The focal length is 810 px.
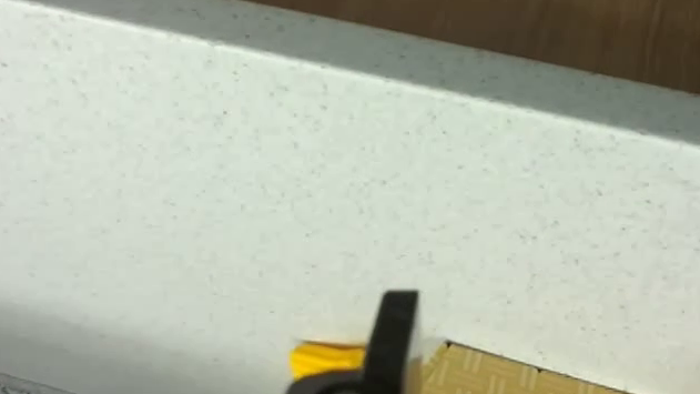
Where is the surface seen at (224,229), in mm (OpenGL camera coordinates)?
(-60, -16, -414)

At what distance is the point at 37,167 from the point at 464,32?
0.222m

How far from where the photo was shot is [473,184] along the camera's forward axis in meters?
0.326

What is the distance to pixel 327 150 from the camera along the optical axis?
34.1 centimetres

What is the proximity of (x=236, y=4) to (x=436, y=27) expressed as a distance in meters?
0.084

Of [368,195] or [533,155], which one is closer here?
[533,155]

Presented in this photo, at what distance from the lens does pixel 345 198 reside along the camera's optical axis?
362 millimetres

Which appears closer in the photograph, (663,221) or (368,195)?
(663,221)

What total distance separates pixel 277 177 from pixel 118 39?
84 mm

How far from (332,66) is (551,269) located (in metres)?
0.132

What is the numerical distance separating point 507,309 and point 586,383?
0.070 m

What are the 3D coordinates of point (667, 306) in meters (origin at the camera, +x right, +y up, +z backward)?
(0.140, -0.049, -0.343)

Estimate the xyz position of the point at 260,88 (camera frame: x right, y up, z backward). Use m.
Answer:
(-0.034, 0.042, -0.328)

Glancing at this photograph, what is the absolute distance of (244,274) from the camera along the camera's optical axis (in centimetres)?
44.3

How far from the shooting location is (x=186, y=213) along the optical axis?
0.415 m

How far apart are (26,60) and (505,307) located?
23.5 centimetres

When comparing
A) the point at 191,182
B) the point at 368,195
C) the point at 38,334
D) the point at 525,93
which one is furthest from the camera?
the point at 38,334

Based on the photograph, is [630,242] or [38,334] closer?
[630,242]

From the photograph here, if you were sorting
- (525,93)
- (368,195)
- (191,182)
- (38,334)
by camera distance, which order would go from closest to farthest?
1. (525,93)
2. (368,195)
3. (191,182)
4. (38,334)

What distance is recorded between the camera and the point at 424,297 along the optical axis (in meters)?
0.402

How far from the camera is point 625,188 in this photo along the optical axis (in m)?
0.297

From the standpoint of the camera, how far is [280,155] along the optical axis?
1.167ft

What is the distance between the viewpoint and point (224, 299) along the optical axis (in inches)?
18.58
